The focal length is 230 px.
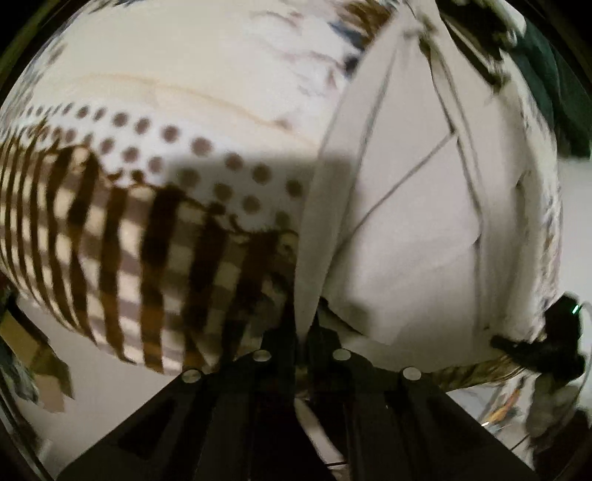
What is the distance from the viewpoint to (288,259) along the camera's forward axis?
0.13 meters

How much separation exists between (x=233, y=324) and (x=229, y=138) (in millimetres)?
107

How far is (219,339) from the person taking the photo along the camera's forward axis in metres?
0.13

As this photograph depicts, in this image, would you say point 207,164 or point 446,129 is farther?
point 446,129

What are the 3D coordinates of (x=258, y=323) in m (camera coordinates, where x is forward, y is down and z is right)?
(0.128, 0.045, -0.022)

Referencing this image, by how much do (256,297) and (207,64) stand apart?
0.15 meters

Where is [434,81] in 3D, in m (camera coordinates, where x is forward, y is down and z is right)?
(0.130, -0.147, 0.122)

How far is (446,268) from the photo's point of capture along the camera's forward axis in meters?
0.15

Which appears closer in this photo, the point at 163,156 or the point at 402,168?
the point at 163,156

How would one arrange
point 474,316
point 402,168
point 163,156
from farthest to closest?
point 474,316, point 402,168, point 163,156

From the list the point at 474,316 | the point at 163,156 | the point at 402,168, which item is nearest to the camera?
the point at 163,156

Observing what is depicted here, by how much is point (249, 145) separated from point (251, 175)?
0.02m

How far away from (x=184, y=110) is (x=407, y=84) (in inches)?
6.25

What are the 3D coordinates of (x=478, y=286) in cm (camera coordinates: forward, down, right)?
(16.0, 3.6, 17.2)

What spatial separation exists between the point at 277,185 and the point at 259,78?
7.1 cm

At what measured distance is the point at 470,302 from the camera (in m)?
0.16

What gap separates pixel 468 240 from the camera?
14.8cm

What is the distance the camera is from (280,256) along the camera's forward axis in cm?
12.8

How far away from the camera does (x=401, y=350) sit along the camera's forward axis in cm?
14.9

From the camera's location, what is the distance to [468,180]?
14.1cm

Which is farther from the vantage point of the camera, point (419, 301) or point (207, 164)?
point (419, 301)

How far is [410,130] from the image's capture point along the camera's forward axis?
0.418ft

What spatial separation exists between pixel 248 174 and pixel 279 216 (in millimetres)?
29
